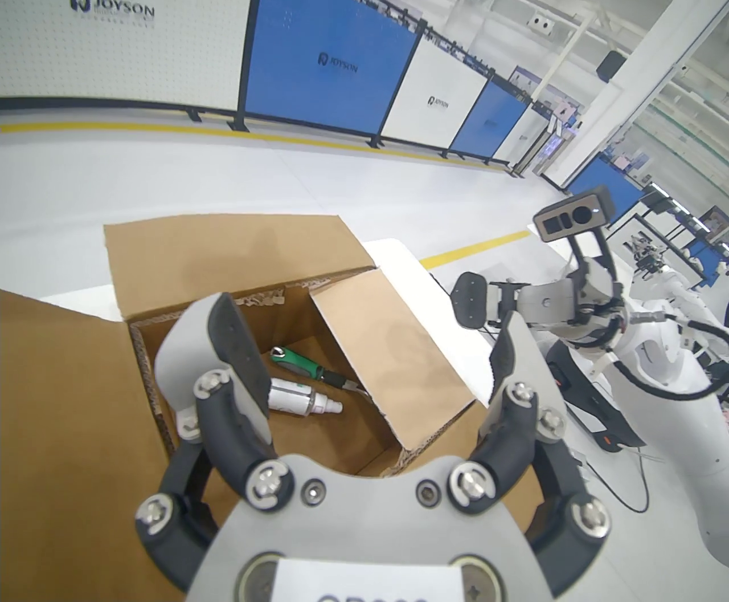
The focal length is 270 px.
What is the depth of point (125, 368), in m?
0.20
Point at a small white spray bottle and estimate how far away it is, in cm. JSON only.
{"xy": [296, 398], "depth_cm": 36.4}
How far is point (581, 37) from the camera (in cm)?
445.2
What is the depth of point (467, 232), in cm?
262.6
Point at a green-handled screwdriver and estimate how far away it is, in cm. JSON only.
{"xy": [302, 365], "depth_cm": 41.0}
